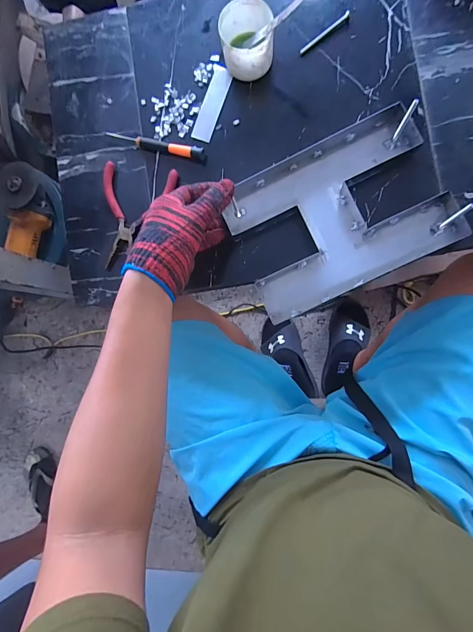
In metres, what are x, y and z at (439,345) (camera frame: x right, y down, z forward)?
(0.285, 0.041, 0.466)

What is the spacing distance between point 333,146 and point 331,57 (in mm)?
121

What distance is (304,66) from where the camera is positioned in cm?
44.2

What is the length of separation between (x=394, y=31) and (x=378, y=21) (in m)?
0.025

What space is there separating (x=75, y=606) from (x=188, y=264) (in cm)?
28.5

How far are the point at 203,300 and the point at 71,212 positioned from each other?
0.597 meters

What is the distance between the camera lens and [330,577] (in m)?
0.263

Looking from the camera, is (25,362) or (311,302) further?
(25,362)

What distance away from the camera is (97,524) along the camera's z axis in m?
0.275

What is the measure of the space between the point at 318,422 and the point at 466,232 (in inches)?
11.86

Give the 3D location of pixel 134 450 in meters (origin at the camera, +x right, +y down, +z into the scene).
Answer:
(-0.092, 0.120, 0.302)

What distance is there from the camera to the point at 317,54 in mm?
439

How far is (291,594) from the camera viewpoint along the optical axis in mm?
252

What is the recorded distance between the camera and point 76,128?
47.5cm

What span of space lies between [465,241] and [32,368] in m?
1.208

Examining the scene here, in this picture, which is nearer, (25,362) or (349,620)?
(349,620)

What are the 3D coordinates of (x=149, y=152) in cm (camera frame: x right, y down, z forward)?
(-11.9, -22.4, 46.0)

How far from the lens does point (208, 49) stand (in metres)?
0.456

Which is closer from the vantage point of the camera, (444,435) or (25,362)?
(444,435)

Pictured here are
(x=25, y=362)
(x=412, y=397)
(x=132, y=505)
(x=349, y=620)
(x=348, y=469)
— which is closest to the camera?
(x=349, y=620)

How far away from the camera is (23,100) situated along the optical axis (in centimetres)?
79.0

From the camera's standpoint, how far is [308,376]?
0.924 metres

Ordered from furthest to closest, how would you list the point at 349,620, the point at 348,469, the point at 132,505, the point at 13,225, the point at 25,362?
the point at 25,362
the point at 13,225
the point at 348,469
the point at 132,505
the point at 349,620
